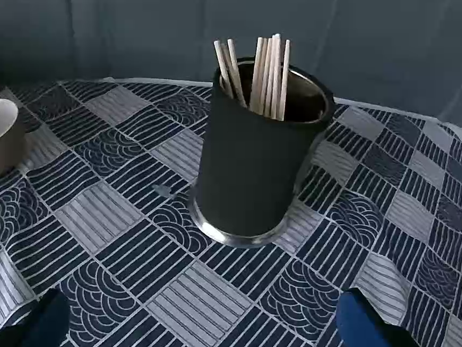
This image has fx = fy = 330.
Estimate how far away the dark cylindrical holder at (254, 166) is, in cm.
29.9
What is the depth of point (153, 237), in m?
0.352
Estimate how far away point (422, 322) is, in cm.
31.0
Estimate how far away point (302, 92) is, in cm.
30.2
